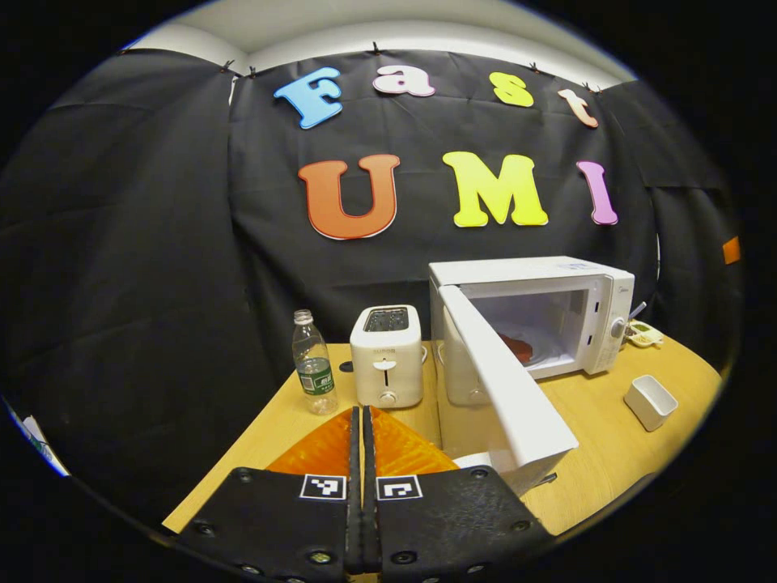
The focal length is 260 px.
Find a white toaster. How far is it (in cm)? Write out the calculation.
Pixel: (386, 333)
Opposite edges: (352, 361), (424, 352)
Size in the image = √((424 - 352)² + (361 - 352)²) = 73 px
Real size ≈ 11.4 cm
Depth = focal length · real size / size in the image = 260 · 11.4 / 73 = 40.6 cm
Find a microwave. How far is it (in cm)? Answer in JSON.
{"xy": [529, 312], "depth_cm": 55.1}
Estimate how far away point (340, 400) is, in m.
0.454
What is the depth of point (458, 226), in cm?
70.4
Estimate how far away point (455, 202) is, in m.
0.689
